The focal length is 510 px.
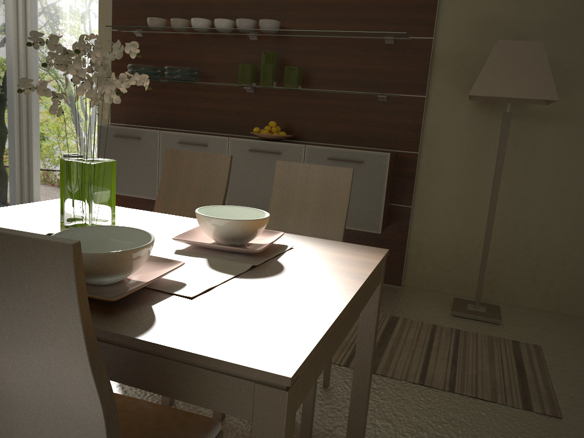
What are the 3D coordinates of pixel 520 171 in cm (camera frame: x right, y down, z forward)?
(161, -33, 355)

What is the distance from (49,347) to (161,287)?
1.44ft

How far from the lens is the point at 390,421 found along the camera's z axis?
2.12m

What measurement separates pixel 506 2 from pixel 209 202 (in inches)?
99.9

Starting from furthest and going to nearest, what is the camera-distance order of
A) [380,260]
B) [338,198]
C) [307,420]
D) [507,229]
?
1. [507,229]
2. [338,198]
3. [307,420]
4. [380,260]

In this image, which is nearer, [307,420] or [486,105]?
[307,420]

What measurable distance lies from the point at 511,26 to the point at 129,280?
10.7 ft

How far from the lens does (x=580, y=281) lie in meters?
3.53

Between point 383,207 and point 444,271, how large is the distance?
763 mm

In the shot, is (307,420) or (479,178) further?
(479,178)

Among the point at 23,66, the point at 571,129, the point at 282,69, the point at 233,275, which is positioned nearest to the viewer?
the point at 233,275

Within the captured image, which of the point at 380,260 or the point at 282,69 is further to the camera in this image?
the point at 282,69

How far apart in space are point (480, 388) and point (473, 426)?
1.17 feet

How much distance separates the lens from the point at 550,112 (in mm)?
3437

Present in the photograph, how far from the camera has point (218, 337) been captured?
95cm

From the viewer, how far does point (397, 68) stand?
369 cm

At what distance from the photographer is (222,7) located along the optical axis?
4.08m

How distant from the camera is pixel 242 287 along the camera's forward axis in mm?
1236

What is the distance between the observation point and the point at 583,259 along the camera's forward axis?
11.5 feet

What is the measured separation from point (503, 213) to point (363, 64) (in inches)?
58.8

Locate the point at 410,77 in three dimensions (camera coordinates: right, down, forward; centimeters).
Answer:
(86, -103, 367)

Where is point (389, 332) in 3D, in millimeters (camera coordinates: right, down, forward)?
(582, 681, 3026)

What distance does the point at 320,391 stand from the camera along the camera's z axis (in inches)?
90.8
